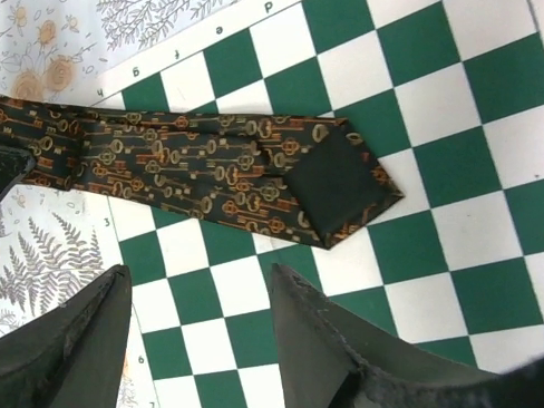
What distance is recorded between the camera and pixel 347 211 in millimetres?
304

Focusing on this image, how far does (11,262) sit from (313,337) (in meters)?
0.402

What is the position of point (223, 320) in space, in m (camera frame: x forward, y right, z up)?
(0.338, -0.035, -0.083)

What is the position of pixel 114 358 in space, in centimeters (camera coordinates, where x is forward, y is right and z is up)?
(11.7, -4.0, -3.9)

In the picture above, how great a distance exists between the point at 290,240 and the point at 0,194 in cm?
19.0

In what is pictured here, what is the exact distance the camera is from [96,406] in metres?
0.098

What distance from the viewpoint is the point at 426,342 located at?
0.964 ft

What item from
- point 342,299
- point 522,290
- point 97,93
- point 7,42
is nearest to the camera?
point 522,290

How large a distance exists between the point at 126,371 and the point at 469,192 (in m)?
0.277

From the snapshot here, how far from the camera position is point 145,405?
1.189 feet

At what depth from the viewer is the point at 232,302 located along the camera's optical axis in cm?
33.5

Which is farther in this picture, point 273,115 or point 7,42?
point 7,42

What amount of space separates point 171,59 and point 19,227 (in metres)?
0.207

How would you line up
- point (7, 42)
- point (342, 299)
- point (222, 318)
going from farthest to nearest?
point (7, 42)
point (222, 318)
point (342, 299)

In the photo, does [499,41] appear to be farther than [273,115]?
No

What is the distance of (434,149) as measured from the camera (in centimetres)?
29.1

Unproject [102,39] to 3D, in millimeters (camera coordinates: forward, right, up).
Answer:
(370, -135, 131)

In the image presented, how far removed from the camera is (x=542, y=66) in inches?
10.75

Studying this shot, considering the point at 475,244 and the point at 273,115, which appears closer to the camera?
the point at 475,244

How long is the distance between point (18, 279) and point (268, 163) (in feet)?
0.860

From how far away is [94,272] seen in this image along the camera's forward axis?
37.8cm

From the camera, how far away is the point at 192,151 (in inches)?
13.15

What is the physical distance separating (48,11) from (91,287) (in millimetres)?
361
